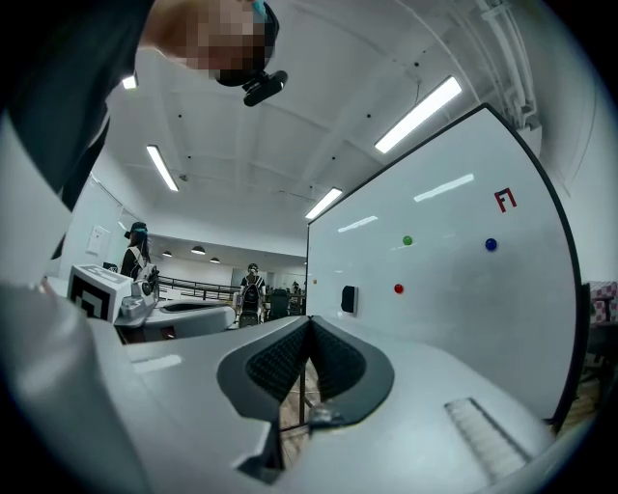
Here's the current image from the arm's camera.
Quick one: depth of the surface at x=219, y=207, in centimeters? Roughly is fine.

394cm.

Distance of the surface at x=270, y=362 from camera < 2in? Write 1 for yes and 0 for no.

0

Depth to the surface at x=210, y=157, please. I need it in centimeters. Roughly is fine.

264cm.

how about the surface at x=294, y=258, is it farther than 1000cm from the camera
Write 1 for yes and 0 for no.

0

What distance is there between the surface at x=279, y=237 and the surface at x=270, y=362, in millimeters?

4584mm.

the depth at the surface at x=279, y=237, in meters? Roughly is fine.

4.54m.

